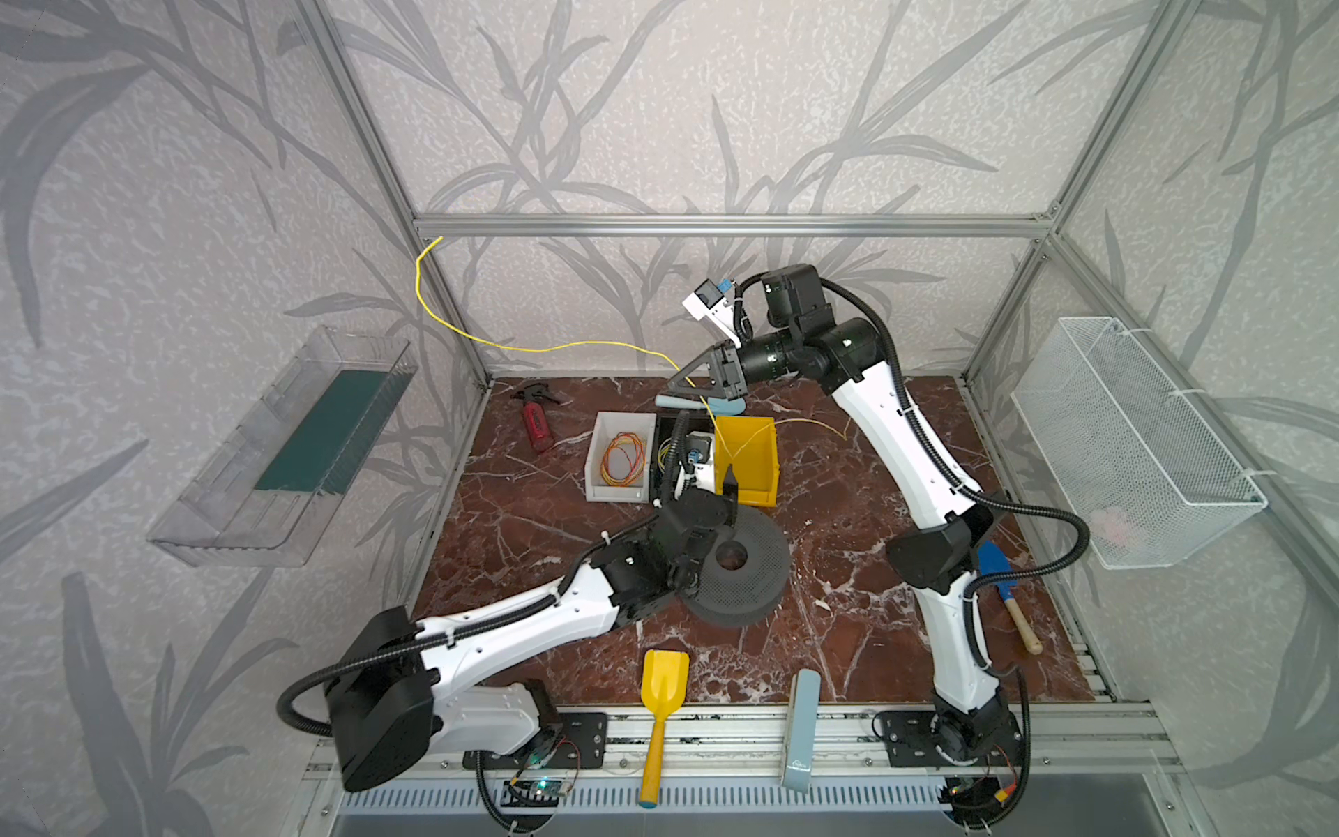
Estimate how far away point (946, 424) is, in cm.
115.0
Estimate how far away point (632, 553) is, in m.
0.595
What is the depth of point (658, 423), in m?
1.047
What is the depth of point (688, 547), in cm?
56.4
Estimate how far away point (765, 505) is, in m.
0.991
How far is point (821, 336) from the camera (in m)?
0.567
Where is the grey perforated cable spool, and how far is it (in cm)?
(762, 579), 84.7 cm
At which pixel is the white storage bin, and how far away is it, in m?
(621, 457), 1.015 m
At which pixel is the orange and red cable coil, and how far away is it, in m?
(622, 463), 1.013 m
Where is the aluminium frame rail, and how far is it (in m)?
(1027, 228), 0.969 m
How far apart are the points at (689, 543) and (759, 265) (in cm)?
68.9
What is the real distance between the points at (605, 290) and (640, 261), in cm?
10.7
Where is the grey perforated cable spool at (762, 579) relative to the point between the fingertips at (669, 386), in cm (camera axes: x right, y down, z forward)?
14.3, 30.9, 16.6
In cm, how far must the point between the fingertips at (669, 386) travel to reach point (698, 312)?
10.5
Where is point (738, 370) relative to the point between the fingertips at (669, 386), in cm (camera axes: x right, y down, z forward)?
8.8, -1.4, -6.1
